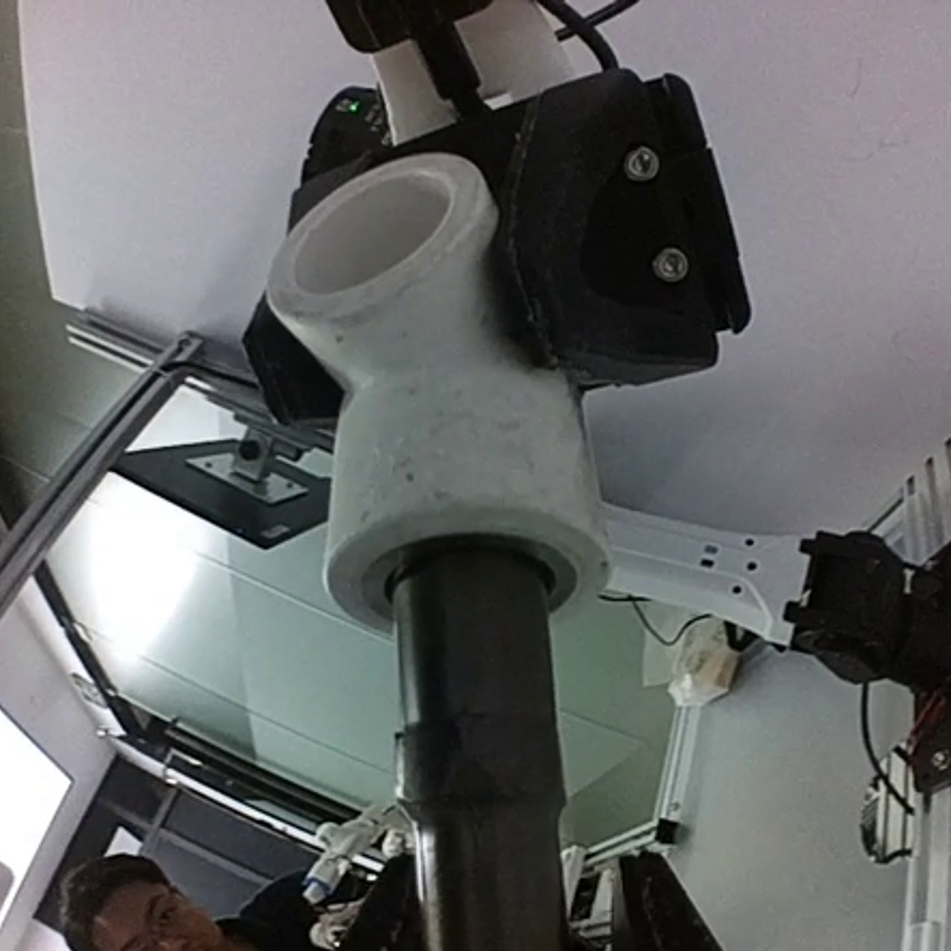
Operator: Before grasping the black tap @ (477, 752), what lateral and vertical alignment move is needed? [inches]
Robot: Move the gripper 0.3 inches left and 1.3 inches up.
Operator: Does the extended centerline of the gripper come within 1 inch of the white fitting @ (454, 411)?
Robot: no
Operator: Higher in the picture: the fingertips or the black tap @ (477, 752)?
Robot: In the picture, the black tap @ (477, 752) appears higher than the fingertips.
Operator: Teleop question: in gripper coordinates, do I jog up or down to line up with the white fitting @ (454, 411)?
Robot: To aim directly at the white fitting @ (454, 411), the end effector must shift, in its own frame, up.
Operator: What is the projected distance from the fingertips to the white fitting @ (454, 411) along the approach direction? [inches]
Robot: That'd be 1.0 inches.
